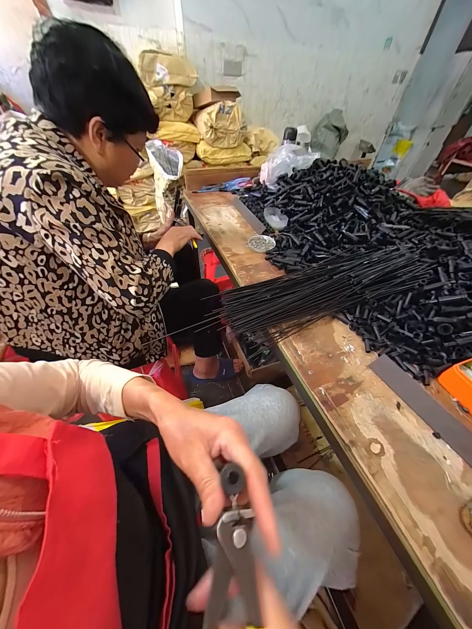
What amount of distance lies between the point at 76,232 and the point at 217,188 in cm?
83.5

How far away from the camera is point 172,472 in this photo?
0.369 meters

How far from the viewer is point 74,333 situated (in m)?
0.567

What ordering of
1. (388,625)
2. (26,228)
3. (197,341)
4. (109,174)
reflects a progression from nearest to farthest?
(26,228)
(109,174)
(388,625)
(197,341)

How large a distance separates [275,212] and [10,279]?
82.4cm

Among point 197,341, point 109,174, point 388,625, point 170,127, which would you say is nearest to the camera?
point 109,174

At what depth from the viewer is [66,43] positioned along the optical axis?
15.07 inches

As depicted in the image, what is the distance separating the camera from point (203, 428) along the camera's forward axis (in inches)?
8.27

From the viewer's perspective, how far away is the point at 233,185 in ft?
3.440

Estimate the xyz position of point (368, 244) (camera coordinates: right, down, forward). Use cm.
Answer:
(42.8, -22.6, 69.4)

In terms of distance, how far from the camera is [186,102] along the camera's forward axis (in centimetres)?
175.5

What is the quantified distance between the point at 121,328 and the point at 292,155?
0.893 meters

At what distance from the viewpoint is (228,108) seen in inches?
64.23

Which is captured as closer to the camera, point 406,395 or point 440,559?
point 440,559

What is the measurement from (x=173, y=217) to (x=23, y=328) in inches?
20.98

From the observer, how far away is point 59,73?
0.393m

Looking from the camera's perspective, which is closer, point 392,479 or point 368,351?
point 392,479

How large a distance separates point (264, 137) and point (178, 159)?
749 millimetres

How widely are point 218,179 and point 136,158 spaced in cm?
60.5

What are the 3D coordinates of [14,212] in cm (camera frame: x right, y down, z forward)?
(-40.9, -18.8, 39.6)

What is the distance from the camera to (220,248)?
2.375 ft

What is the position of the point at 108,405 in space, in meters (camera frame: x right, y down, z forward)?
(-0.186, 0.133, 0.314)

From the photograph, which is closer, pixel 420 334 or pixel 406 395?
pixel 406 395
